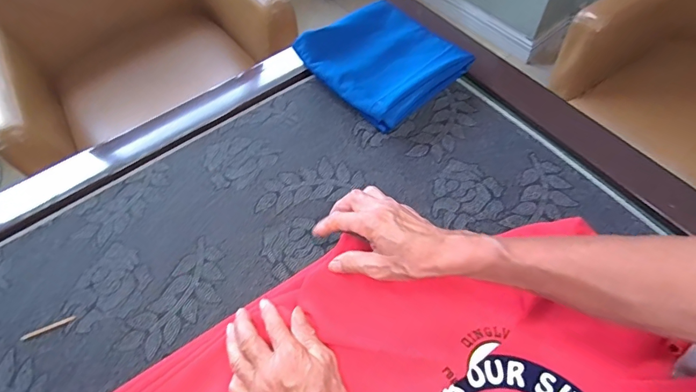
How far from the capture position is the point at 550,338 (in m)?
0.44

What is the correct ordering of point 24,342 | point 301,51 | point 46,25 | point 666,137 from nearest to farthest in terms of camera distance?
1. point 24,342
2. point 301,51
3. point 46,25
4. point 666,137

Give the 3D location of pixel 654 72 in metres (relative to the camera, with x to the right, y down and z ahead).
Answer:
(0.790, -0.321, 1.082)

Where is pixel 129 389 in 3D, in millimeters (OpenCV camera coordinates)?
(-223, 194, 434)

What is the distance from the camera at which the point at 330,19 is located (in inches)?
71.49

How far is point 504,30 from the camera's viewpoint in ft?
5.38

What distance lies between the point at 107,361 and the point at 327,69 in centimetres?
46.2

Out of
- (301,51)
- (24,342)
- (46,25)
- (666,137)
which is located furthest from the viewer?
(666,137)

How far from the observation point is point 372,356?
0.43 metres

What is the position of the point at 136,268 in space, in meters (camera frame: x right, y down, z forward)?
(-0.258, 0.086, 0.511)

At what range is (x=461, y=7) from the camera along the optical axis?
1.70 metres

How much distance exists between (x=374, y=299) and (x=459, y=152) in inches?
9.70

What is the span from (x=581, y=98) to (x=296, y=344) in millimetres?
1008

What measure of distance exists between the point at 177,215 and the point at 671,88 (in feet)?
4.00

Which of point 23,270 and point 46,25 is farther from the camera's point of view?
point 46,25

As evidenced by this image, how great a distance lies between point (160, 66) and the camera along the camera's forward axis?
112.4cm

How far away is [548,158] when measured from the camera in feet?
1.87

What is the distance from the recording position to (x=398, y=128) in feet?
1.98

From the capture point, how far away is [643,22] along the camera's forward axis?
3.375 feet

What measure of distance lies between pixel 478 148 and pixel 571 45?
569mm

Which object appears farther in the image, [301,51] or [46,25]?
[46,25]

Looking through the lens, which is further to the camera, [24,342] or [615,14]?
[615,14]

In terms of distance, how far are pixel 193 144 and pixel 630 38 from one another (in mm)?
1087
